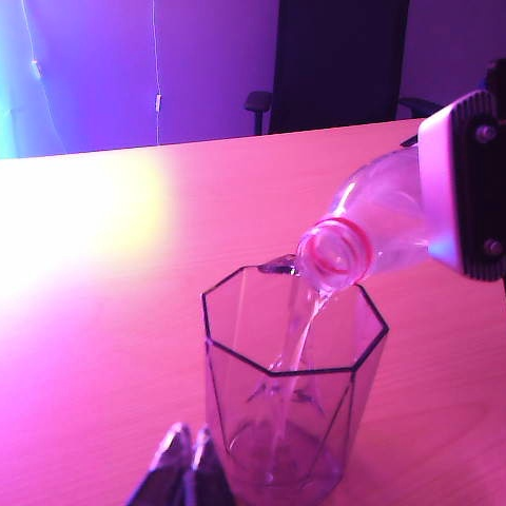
how far ahead along the gripper direction is the mug near (294, 412)
(Unit: cm) -> 7.1
Is the target, the mug near (294, 412), left or right of where the fingers are? -> right
